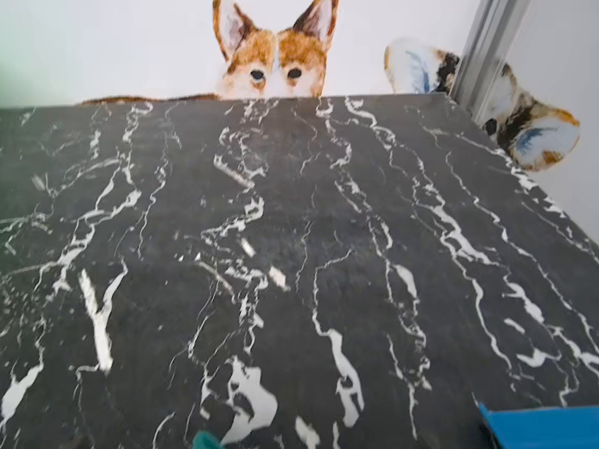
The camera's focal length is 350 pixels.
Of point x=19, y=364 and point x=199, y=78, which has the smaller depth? That's point x=19, y=364.
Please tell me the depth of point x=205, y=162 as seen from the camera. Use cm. The depth is 34.5 cm.
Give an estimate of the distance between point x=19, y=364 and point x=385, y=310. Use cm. ~22.3 cm
